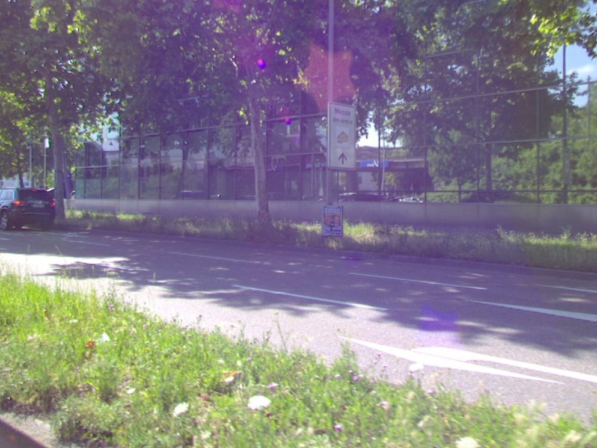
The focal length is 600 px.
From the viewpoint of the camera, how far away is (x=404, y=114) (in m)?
33.6

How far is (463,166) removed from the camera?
57.9 m

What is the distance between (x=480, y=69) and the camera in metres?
29.6

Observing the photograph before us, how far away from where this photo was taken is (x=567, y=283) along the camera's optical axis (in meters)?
11.5

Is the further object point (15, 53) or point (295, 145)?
point (295, 145)

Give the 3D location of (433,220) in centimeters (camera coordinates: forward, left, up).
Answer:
(2638, -595, 13)

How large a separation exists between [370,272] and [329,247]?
4.06 m

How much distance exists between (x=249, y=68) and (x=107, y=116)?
16.3m

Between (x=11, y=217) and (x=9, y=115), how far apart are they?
42.0ft

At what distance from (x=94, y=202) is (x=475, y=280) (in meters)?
40.4

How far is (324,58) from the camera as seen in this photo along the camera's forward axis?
65.0 ft

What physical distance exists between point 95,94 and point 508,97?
65.7ft

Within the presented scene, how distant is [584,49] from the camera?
52.2 feet

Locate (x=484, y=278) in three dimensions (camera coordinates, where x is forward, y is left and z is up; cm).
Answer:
(1189, -367, -104)

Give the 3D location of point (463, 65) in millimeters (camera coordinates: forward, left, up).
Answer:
(31265, -8802, 8220)

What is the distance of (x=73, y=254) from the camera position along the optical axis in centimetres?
1556

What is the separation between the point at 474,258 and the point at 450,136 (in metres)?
25.7

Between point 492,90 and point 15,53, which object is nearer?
point 15,53

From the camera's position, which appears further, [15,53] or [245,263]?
[15,53]

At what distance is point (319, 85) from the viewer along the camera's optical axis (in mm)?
23747

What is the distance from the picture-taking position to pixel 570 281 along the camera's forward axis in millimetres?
11786

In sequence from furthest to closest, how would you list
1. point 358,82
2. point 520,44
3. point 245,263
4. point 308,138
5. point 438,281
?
point 308,138, point 358,82, point 245,263, point 520,44, point 438,281

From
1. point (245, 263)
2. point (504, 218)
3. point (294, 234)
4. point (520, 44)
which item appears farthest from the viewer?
point (504, 218)
